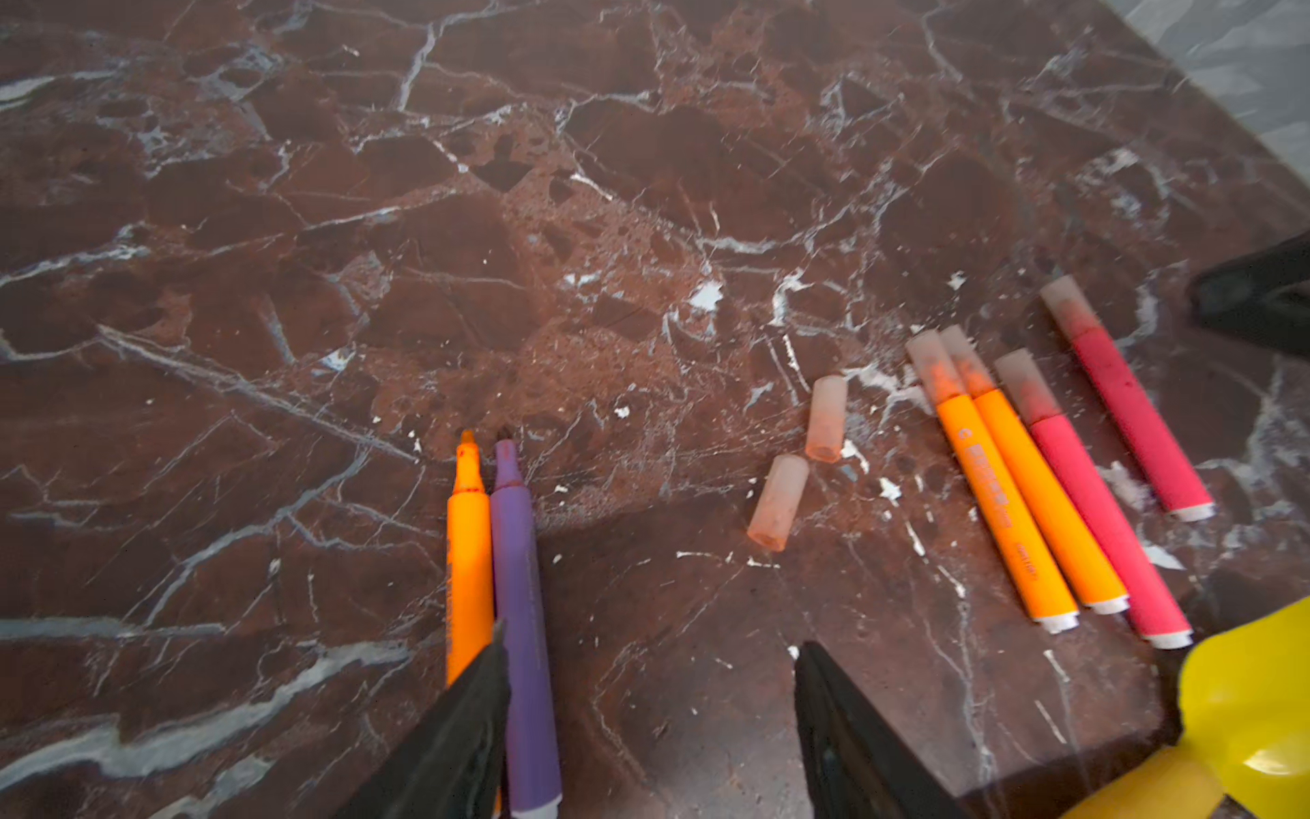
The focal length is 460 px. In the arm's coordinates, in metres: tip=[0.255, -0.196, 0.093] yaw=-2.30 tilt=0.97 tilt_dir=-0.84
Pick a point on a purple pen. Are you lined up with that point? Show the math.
Purple pen: at (520, 602)
Where the gripper would land if lowered vertically: (611, 673)
Error right in the image ≈ -0.033 m
Error up in the image ≈ 0.020 m
Image right, in the arm's axes = (cos(yaw), sin(yaw)) = (cos(-2.30), sin(-2.30)) = (-0.666, -0.746)
Image up, in the arm's axes = (-sin(yaw), cos(yaw)) = (0.746, -0.666)
Move = error right * image right + error up * image up = -0.033 * (-0.666, -0.746) + 0.020 * (0.746, -0.666) = (0.037, 0.011) m
Target = tip + move = (0.255, -0.196) + (0.037, 0.011) = (0.292, -0.185) m
Length of the move = sqrt(0.037^2 + 0.011^2) = 0.039 m
Lined up (within 0.02 m)? 0.039 >= 0.02, so no
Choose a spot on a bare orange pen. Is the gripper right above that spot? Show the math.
Bare orange pen: at (469, 553)
Where the gripper would land if lowered vertically: (611, 673)
Error right in the image ≈ -0.053 m
Error up in the image ≈ 0.035 m
Image right, in the arm's axes = (cos(yaw), sin(yaw)) = (cos(-2.30), sin(-2.30)) = (-0.666, -0.746)
Image up, in the arm's axes = (-sin(yaw), cos(yaw)) = (0.746, -0.666)
Move = error right * image right + error up * image up = -0.053 * (-0.666, -0.746) + 0.035 * (0.746, -0.666) = (0.061, 0.016) m
Target = tip + move = (0.255, -0.196) + (0.061, 0.016) = (0.316, -0.180) m
Length of the move = sqrt(0.061^2 + 0.016^2) = 0.063 m
Lined up (within 0.02 m)? 0.063 >= 0.02, so no
